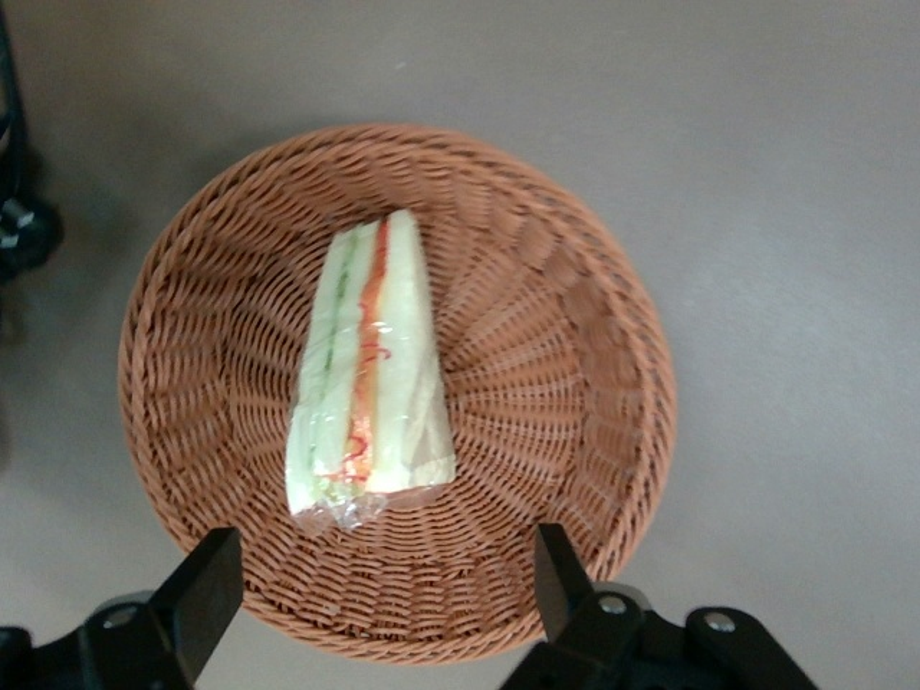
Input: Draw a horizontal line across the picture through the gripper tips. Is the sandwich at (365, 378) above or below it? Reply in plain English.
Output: The sandwich at (365, 378) appears above the gripper tips in the picture.
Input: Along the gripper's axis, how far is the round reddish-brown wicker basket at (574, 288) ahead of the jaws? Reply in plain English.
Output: 5.3 inches ahead.
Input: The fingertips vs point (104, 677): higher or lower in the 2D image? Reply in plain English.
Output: The fingertips are higher in the 2D image.
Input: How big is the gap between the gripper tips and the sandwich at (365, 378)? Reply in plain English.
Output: It's 3.3 inches.
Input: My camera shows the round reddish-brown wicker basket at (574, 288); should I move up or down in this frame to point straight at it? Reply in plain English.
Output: Go up.
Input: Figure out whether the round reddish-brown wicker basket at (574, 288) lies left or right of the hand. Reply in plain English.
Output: Pretty sure it's right.
